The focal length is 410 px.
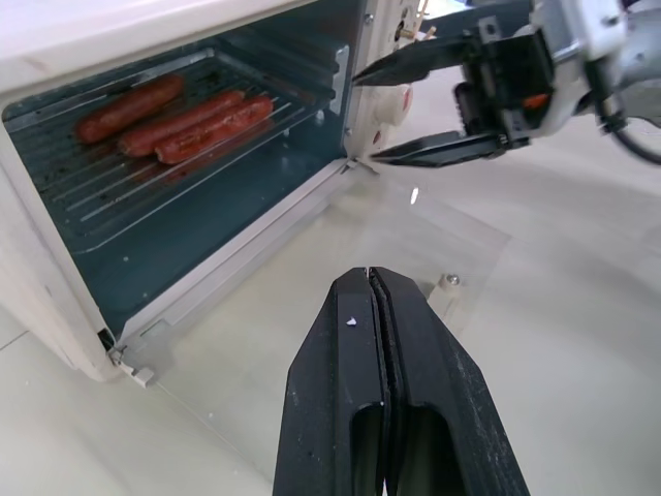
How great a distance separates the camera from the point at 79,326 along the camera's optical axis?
0.613 feet

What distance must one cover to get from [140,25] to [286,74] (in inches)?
8.47

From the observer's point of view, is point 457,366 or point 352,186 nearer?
point 457,366

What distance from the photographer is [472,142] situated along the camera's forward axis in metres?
0.27

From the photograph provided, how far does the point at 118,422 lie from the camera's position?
0.22 meters

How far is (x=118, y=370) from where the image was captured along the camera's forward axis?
231mm

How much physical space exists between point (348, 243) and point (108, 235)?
0.572 feet

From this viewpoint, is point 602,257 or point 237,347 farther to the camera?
point 602,257

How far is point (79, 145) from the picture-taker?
274mm

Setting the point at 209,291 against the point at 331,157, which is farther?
the point at 331,157

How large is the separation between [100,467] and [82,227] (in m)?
0.13

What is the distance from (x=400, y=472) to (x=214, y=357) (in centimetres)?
20.5

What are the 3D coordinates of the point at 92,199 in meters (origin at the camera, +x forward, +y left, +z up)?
(0.244, 0.144, 0.031)

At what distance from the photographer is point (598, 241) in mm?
378

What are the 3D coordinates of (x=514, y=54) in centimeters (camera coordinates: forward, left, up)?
(23.0, -10.5, 11.2)

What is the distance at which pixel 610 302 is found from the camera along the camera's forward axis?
1.081 feet

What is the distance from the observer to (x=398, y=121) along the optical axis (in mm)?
345

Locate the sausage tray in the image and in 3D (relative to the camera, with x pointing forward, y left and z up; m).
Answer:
[155,155], at (0.273, 0.118, 0.064)
